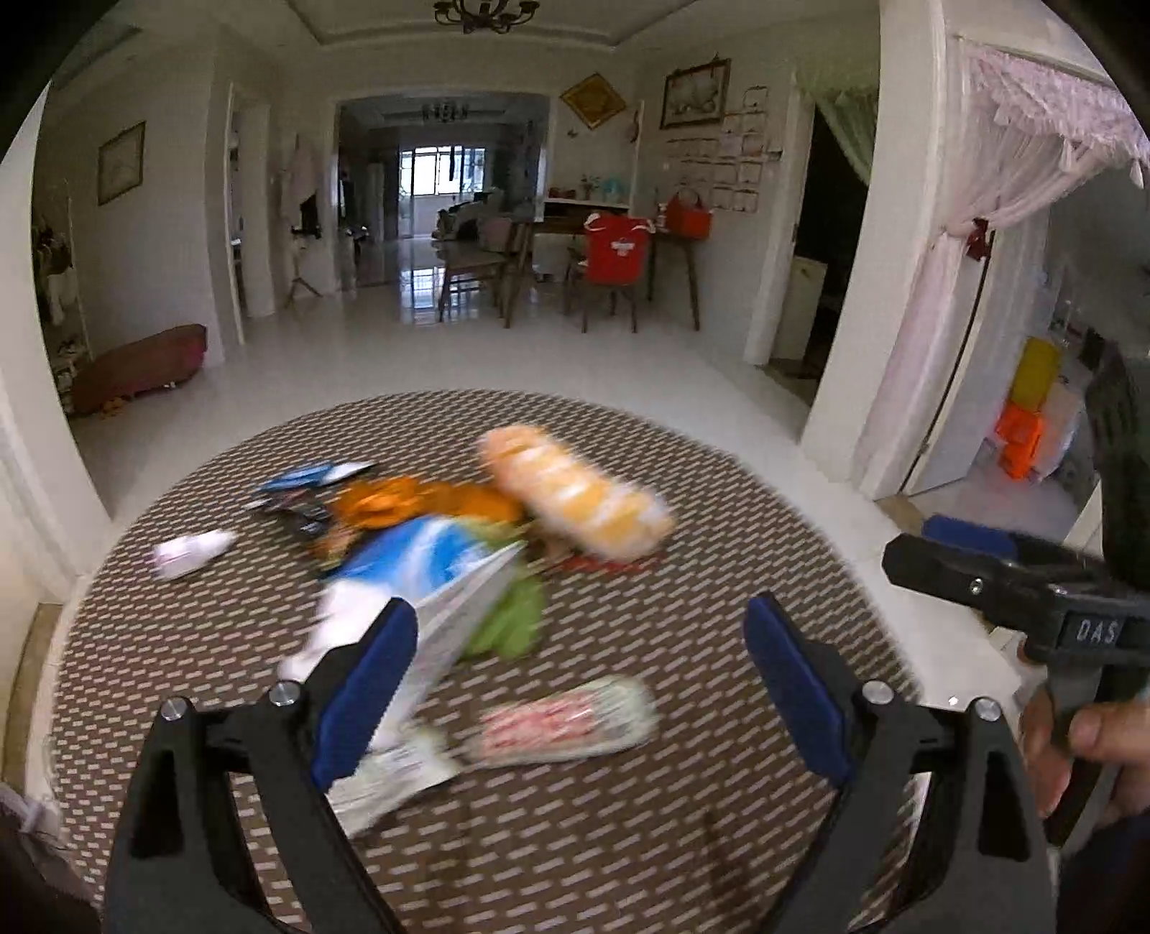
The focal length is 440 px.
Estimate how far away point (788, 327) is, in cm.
291.0
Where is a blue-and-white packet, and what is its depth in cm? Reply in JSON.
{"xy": [417, 567], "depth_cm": 20.2}
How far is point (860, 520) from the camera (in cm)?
157.9
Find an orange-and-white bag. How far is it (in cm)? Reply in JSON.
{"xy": [575, 496], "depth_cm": 24.6}
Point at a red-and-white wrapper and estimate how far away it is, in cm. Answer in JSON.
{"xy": [567, 718], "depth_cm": 16.6}
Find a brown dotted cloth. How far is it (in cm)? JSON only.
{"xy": [647, 826], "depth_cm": 12.8}
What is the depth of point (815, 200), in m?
2.237
